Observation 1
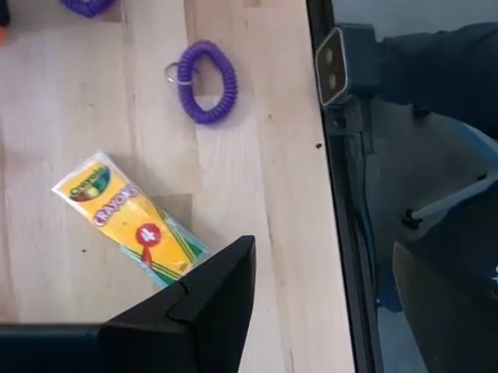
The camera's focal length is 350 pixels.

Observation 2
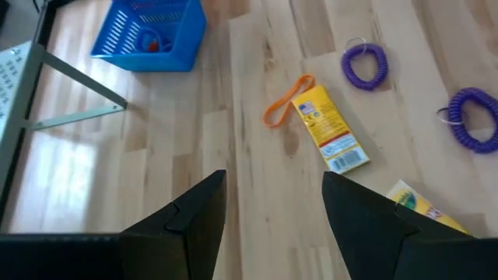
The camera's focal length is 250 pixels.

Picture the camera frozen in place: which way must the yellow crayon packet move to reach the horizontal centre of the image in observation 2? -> Left.
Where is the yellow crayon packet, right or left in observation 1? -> Left.
